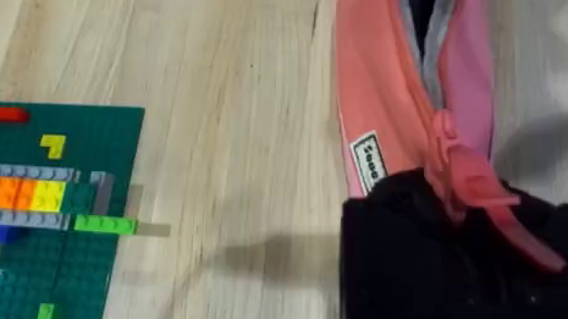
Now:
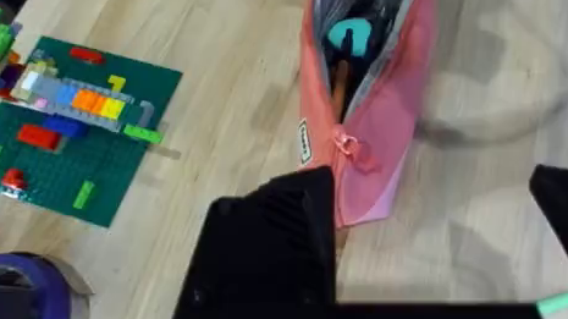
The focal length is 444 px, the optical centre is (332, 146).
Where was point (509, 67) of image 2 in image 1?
out of view
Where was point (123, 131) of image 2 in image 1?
[74, 227]
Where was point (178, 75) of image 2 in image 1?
[140, 112]
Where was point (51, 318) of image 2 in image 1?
out of view
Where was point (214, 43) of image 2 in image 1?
[177, 55]
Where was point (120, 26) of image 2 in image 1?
[39, 60]
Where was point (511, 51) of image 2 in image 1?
out of view
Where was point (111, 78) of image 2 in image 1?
[45, 140]
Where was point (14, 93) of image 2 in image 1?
out of view
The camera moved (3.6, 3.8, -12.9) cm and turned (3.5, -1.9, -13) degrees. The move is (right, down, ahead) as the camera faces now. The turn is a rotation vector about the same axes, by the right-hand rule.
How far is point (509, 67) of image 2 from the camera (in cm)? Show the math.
Match in image 1: out of view, so can't triangulate
Depth by eye ≈ 42.9 cm
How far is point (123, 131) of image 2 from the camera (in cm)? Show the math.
Match in image 1: (74, 227)
Lens distortion: small
With the camera's turn undone = (74, 227) rotated by (-3.5, 1.9, 13) degrees = (77, 195)
Parallax in y = 195 − 131 = 64 px
Pixels from centre = 195 − 146 = 49 px
Depth = (focal length × move down − pixels from centre × move ahead) ÷ parallax = (444 × 3.8 − 49 × (-12.9)) ÷ 64 = (1687.2 − (-632.1)) ÷ 64 = 2319.3 ÷ 64 = 36.2 cm
